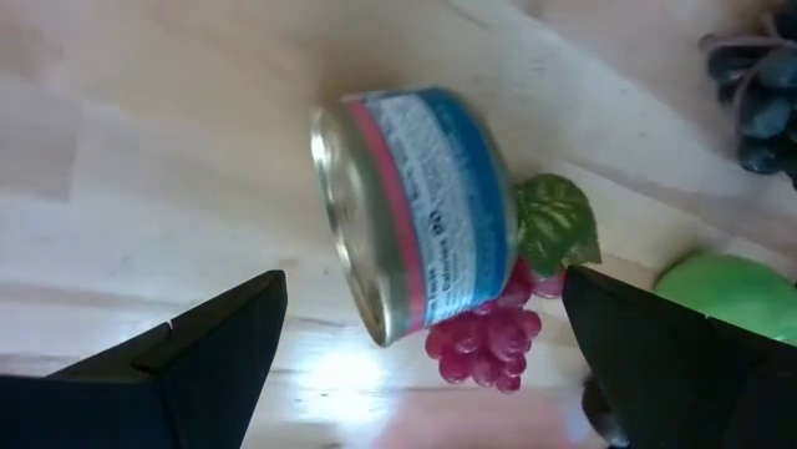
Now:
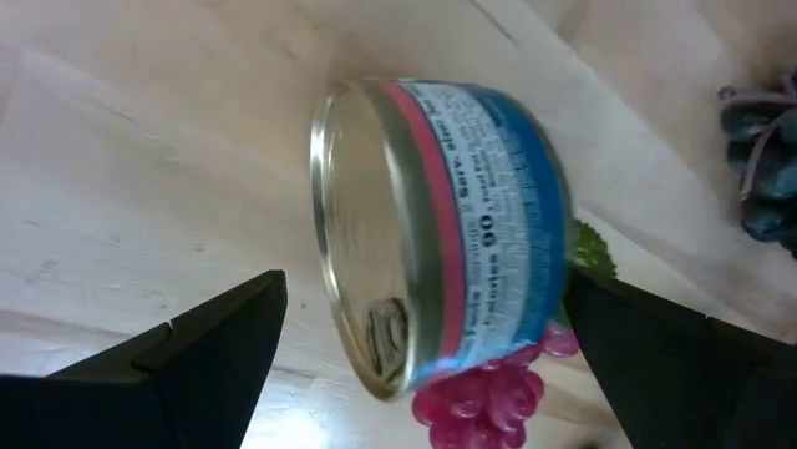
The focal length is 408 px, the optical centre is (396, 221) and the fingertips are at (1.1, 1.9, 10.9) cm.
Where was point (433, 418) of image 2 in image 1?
[442, 353]
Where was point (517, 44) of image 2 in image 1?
[486, 26]
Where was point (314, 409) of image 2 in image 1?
[346, 350]
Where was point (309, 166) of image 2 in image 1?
[313, 163]
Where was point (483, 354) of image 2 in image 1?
[450, 310]
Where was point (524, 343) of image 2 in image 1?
[485, 298]
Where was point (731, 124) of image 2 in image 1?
[717, 68]
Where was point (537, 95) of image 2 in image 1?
[512, 70]
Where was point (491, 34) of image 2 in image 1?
[460, 23]
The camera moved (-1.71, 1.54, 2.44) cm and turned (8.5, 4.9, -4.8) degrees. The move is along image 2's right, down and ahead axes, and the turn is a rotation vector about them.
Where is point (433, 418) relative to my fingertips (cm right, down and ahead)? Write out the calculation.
Same point in image 1: (442, 353)
Lens distortion: small
With the camera's turn undone = (442, 353) rotated by (-8.5, -4.9, 4.8) degrees = (394, 425)
Disparity in x = 394 - 433 = -39 px
Pixels from centre = 394 - 396 = -2 px
Depth = (focal length * move right - pixels from centre * move ahead) / disparity = (408 * (-1.71) - (-2) * 2.44) / (-39) = (-697.68 - (-4.88)) / (-39) = -692.8 / (-39) = 17.8 cm
Right of the camera = (x - centre x) * depth / focal length = (433 - 396) * 17.8 / 408 = 1.6 cm
Down from the camera = (y - centre y) * depth / focal length = (418 - 221) * 17.8 / 408 = 8.6 cm
Offset = (right, down, depth) - fingertips = (1.6, 8.6, 17.8) - (1.1, 1.9, 10.9) = (0.5, 6.7, 6.9) cm
If I closed now, would that point be between the fingertips? no
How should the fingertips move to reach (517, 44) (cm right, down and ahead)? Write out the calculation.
Same point in image 1: (486, 26)
Lens distortion: small
With the camera's turn undone = (486, 26) rotated by (-8.5, -4.9, 4.8) degrees = (458, 104)
Disparity in y = 104 - 44 = 60 px
Pixels from centre = 104 - 221 = -117 px
Depth = (focal length * move down - pixels from centre * move ahead) / disparity = (408 * 1.54 - (-117) * 2.44) / 60 = (628.32 - (-285.48)) / 60 = 913.8 / 60 = 15.2 cm
Right of the camera = (x - centre x) * depth / focal length = (517 - 396) * 15.2 / 408 = 4.5 cm
Down from the camera = (y - centre y) * depth / focal length = (44 - 221) * 15.2 / 408 = -6.6 cm
Offset = (right, down, depth) - fingertips = (4.5, -6.6, 15.2) - (1.1, 1.9, 10.9) = (3.4, -8.5, 4.3) cm
If I closed now, would that point be between the fingertips? no
